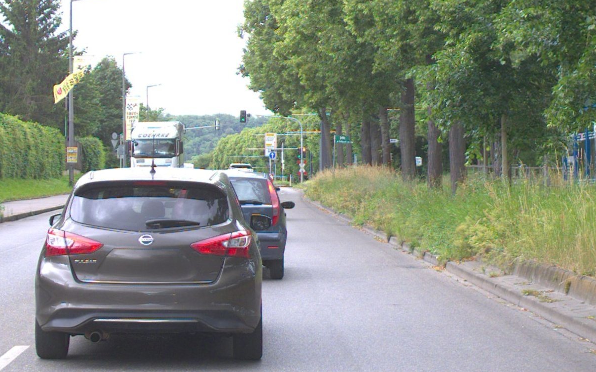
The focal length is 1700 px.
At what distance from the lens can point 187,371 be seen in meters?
12.9

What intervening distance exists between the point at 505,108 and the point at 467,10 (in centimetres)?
220

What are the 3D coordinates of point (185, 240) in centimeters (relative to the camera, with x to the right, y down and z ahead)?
(-83, 40, 1262)

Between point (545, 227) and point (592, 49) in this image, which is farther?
point (592, 49)

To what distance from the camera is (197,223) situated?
1262cm

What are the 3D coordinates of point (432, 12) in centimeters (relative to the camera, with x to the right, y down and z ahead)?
(310, -398, 3937)

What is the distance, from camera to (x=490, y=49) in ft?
109

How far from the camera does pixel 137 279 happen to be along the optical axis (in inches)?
493

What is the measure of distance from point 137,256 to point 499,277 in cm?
1108

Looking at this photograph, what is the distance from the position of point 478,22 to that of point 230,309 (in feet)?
73.1

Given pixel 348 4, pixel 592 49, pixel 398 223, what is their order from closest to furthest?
pixel 592 49, pixel 398 223, pixel 348 4

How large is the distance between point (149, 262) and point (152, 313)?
1.21 ft

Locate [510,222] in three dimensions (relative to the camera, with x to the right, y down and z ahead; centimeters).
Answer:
(305, 52, 2461)

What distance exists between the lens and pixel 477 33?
111 ft

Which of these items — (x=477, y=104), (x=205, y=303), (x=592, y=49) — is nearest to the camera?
(x=205, y=303)

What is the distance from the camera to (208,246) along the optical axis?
1262cm

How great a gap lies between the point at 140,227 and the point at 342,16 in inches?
1519

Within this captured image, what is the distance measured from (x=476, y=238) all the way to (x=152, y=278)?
46.7 ft

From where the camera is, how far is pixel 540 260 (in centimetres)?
2192

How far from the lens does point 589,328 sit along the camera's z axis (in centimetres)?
1616

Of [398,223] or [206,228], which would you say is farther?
[398,223]

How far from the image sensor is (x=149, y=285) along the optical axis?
1253 centimetres
